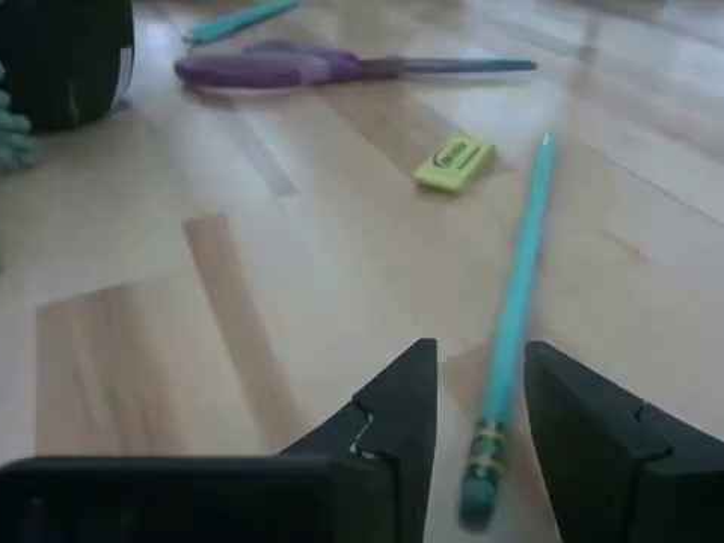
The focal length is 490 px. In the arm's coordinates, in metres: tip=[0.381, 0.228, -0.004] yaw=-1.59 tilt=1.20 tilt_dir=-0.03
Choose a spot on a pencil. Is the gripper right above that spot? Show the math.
Pencil: pixel (512, 326)
Going straight down, the gripper lands at: (475, 402)
Gap right in the image ≈ 0.012 m
Gap up in the image ≈ 0.025 m
Image right, in the arm's axes = (cos(yaw), sin(yaw)) = (cos(-1.59), sin(-1.59)) = (-0.019, -1.000)
Image up, in the arm's axes = (-sin(yaw), cos(yaw)) = (1.000, -0.019)
Move = gap right × image right + gap up × image up = 0.012 × (-0.019, -1.000) + 0.025 × (1.000, -0.019) = (0.025, -0.012) m
Goal = tip + move = (0.381, 0.228) + (0.025, -0.012) = (0.406, 0.216) m
Distance to move = √(0.025² + (-0.012)²) = 0.028 m
Lined up (within 0.02 m)? 0.028 ≥ 0.02, so no
